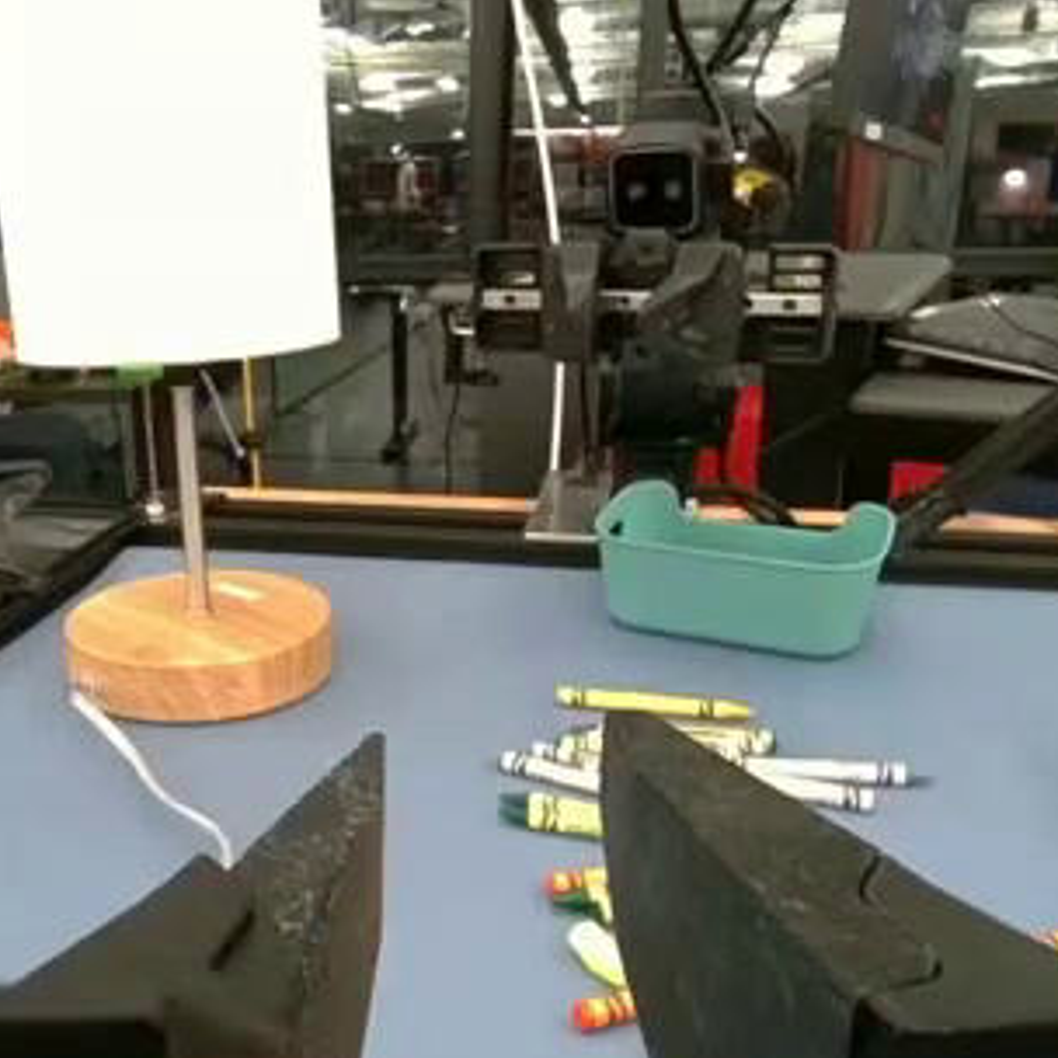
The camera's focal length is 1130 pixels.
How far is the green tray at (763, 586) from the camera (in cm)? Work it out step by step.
Actual size ≈ 14.0 cm
Edge pixels: (603, 554), (873, 584)
Apparent size = √((873 − 603)² + (584 − 554)²) = 272 px
Depth = focal length × actual size / apparent size = 1130 × 14.0 / 272 = 58.2 cm
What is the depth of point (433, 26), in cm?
304.4
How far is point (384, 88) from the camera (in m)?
3.130
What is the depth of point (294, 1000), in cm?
5.8
